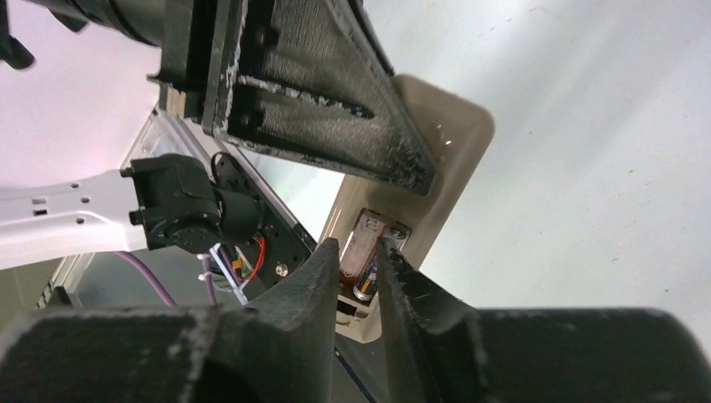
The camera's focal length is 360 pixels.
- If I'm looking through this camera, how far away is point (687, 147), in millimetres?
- Approx. 252 millimetres
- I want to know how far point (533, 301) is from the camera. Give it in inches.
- Approx. 11.4 inches
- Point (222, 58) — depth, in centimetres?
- Approx. 11.9 centimetres
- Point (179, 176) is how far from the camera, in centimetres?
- Approx. 34.1 centimetres
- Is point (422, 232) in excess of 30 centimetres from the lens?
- No
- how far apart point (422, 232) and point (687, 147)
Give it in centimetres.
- Approx. 23.6 centimetres
